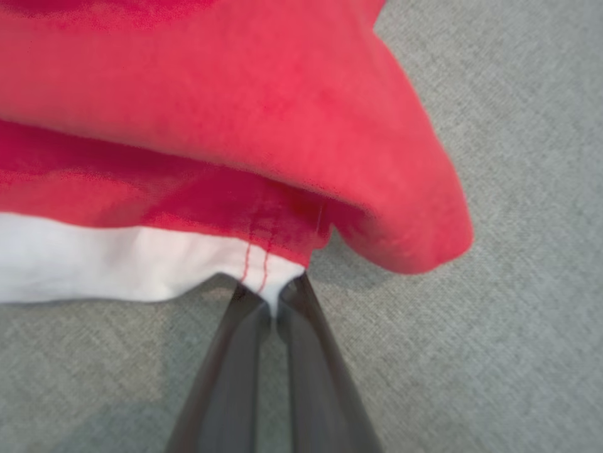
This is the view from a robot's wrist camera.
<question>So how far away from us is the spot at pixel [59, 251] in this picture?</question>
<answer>7.5cm.</answer>
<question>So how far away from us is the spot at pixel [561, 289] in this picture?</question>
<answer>11.6cm.</answer>
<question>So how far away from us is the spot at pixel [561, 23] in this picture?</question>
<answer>14.9cm.</answer>
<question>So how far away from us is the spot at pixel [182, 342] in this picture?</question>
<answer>8.7cm.</answer>
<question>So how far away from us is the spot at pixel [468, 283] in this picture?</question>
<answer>10.8cm.</answer>
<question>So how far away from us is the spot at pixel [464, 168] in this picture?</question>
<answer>11.7cm.</answer>
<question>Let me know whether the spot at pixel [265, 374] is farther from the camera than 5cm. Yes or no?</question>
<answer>Yes.</answer>
